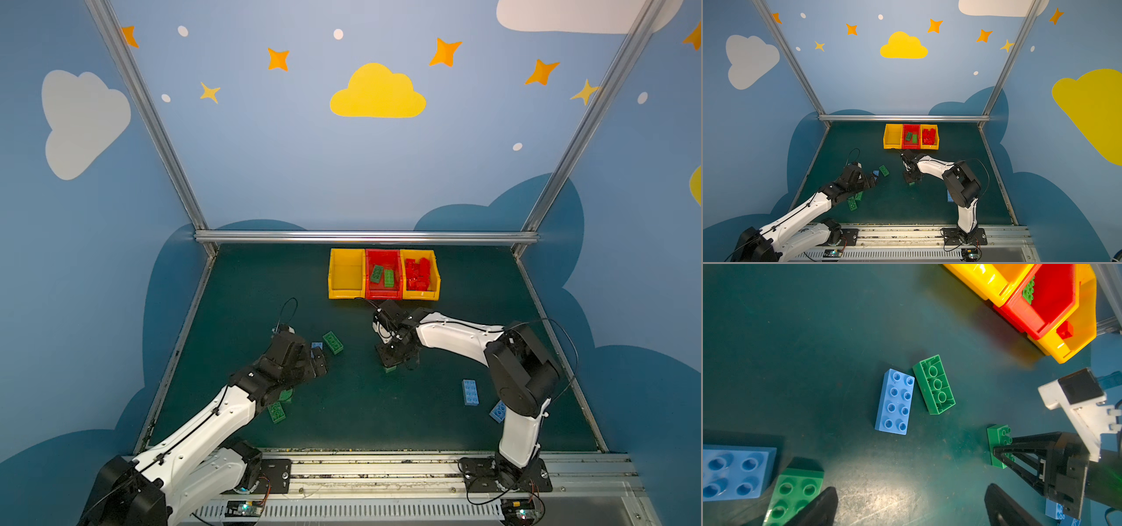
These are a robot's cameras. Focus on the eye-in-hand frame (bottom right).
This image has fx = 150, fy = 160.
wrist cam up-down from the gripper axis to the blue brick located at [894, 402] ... 0.02 meters up
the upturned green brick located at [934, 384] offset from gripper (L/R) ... 0.04 meters right
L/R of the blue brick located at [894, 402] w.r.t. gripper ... left
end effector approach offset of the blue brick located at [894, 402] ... 0.08 meters
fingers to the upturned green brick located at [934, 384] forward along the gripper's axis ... 0.12 meters
